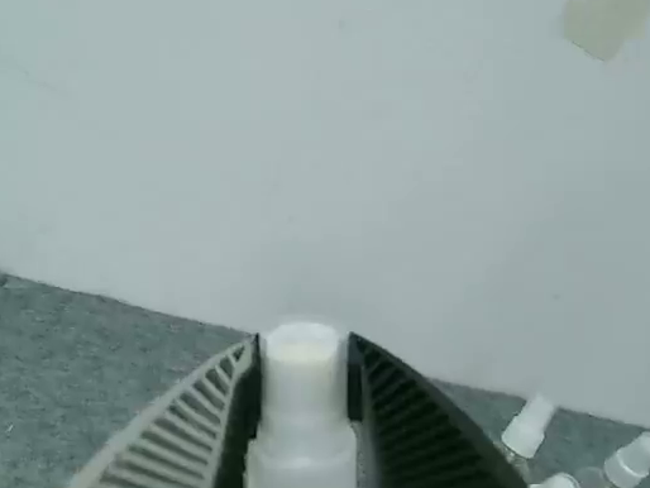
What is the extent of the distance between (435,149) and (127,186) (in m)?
0.254

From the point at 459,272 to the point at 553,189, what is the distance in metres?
0.110

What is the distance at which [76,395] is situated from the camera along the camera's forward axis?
0.390 metres

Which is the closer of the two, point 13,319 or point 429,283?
point 13,319

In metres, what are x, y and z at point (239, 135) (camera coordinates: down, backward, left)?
(-0.085, -0.454, 0.067)

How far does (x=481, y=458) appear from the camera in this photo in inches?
3.34

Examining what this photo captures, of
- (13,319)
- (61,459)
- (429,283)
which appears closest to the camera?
(61,459)

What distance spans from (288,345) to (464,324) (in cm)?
46.2

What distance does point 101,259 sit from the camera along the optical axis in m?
0.514

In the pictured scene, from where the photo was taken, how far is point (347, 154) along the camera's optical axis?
1.516 feet

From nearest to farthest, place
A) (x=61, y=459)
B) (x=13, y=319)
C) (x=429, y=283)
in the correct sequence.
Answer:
(x=61, y=459), (x=13, y=319), (x=429, y=283)

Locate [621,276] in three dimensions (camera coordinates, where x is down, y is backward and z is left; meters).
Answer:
(0.030, -0.523, -0.275)

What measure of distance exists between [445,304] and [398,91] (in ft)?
0.707

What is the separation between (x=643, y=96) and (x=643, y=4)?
0.068 meters

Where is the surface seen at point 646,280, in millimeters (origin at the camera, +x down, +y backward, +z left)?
(33, -524, -299)

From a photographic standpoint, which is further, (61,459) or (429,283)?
(429,283)

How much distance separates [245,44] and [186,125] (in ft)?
0.262

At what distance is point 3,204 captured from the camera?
1.600ft

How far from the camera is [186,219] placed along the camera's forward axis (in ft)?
1.631

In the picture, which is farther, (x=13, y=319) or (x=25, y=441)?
(x=13, y=319)

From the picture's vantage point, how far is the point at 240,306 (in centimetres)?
54.0

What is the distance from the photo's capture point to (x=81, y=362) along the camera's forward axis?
416 mm

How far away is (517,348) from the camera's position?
0.573 metres
